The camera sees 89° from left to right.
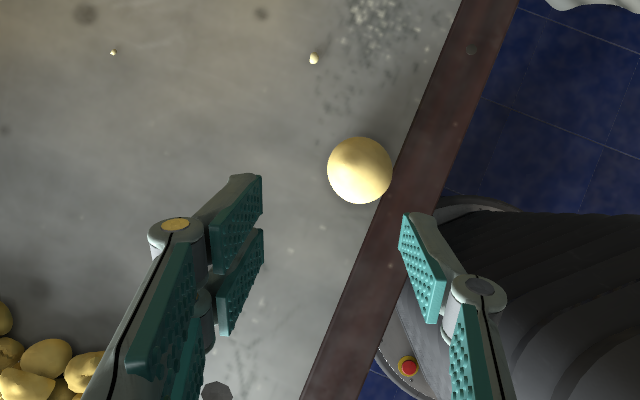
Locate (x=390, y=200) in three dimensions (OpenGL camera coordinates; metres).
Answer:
(0.051, 0.000, -0.237)

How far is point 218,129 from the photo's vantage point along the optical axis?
0.794ft

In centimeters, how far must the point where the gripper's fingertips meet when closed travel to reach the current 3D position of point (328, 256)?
10.9

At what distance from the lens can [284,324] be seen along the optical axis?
0.238 m

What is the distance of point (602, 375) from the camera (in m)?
0.180

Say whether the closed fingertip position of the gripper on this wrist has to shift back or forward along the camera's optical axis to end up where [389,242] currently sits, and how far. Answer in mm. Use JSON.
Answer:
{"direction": "forward", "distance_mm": 105}

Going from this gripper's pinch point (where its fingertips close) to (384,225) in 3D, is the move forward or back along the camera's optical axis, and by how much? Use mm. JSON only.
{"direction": "forward", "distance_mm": 105}

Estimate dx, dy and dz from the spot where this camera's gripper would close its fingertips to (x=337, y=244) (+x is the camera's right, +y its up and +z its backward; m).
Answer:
(0.009, -0.015, -0.106)

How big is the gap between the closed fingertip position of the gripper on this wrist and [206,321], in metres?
0.054

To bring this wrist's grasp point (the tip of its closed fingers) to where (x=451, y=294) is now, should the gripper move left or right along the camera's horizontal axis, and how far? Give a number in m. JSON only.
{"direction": "right", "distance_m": 0.035}

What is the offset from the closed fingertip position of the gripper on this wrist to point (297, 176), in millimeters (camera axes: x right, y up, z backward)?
(-21, 35, -108)

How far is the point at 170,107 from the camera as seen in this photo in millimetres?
243

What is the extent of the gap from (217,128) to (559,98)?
3.701 feet

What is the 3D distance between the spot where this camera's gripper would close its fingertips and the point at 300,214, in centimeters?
10.9

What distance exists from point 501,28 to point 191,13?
231mm

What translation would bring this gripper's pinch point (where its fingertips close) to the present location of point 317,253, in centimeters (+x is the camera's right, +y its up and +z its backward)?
(-0.6, -2.2, -10.7)

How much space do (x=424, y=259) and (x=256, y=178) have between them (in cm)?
7.3

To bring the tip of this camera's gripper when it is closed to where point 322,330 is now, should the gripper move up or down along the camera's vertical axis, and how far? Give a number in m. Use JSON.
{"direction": "down", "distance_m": 0.078}

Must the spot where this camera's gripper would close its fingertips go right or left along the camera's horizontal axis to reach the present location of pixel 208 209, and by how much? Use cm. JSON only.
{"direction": "left", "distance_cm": 4.0}

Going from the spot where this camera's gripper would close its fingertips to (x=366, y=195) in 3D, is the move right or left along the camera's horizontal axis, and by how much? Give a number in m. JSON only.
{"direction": "right", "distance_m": 0.026}
